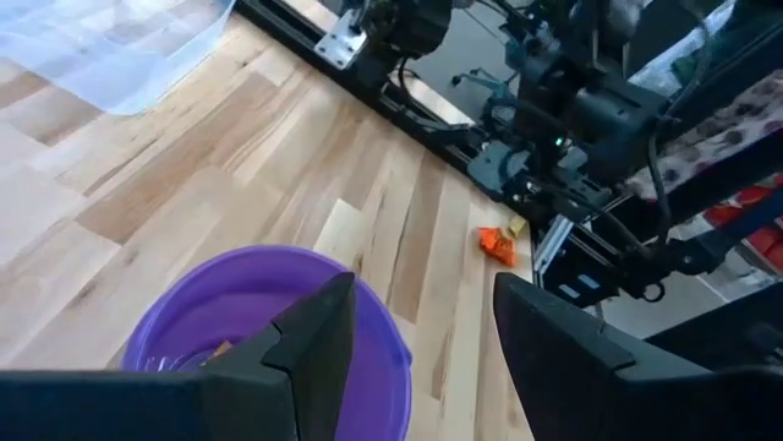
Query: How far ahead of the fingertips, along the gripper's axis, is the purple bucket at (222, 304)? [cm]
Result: Roughly 12.7 cm
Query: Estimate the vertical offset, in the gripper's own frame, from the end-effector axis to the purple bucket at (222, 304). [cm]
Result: Down 8.1 cm
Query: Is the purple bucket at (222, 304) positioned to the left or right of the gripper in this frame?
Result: Left
